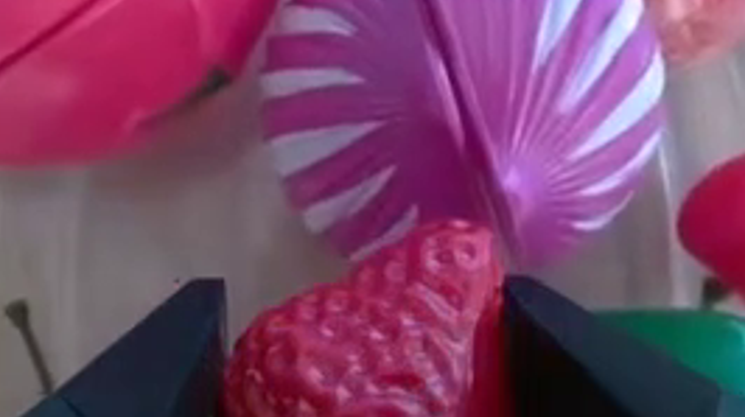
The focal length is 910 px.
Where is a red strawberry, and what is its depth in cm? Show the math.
Location: (365, 370)
Opposite edges: (226, 416), (508, 394)
Size in pixels = √((508 − 226)² + (416 − 394)²) = 283 px
Actual size ≈ 2.9 cm
Distance from the camera = focal length × actual size ÷ size in pixels = 910 × 2.9 ÷ 283 = 9.3 cm
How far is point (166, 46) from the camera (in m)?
0.120
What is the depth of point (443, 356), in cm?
8.9
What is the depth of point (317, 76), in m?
0.119
